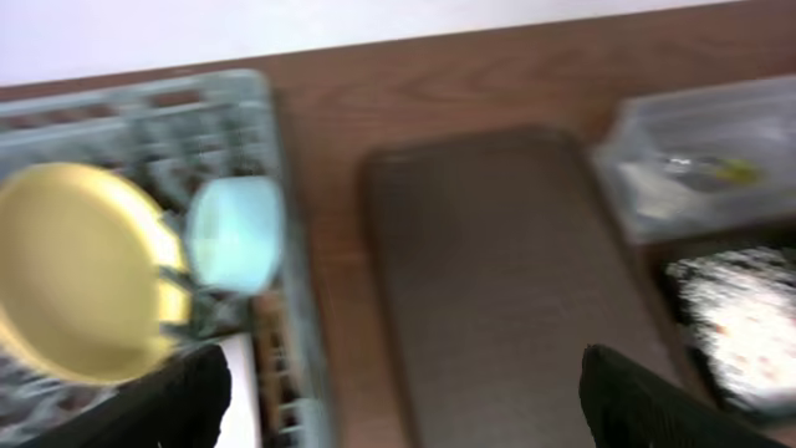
> How far are the tips of the gripper jaws from the round yellow plate seen at [90, 300]? A rough figure will do.
Estimated at 365 mm.
